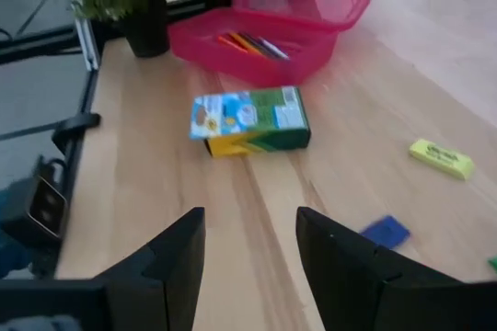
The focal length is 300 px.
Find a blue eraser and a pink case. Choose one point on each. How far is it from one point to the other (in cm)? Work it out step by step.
Blue eraser: pixel (387, 233), depth ≈ 22.1 cm
Pink case: pixel (300, 24), depth ≈ 43.0 cm
Difference in the image plane ≈ 25.6 cm
Depth difference = 43.0 - 22.1 = 20.9 cm
Total distance = sqrt(difference in the image plane^2 + depth difference^2) = sqrt(25.6^2 + 20.9^2) = 33.0 cm
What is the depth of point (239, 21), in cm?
48.7
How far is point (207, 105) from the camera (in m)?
0.327
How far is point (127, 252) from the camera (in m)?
0.250
